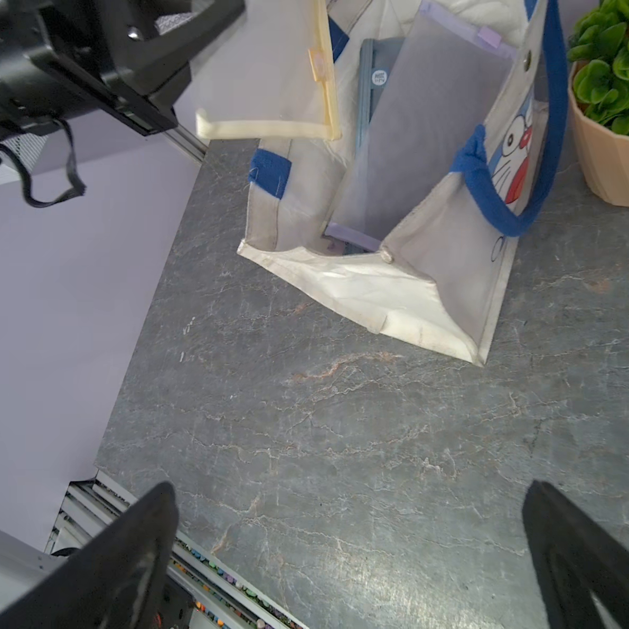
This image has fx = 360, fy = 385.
[request] How far ahead along the tool axis is the pouch at pixel column 269, row 77 from the TCP? I need it in inches. Tell me briefly.
[reply] 7.3 in more.
[request] Relative to my gripper, is the pouch at pixel column 269, row 77 on the left or the right? Tell me briefly.
[reply] Should be left.
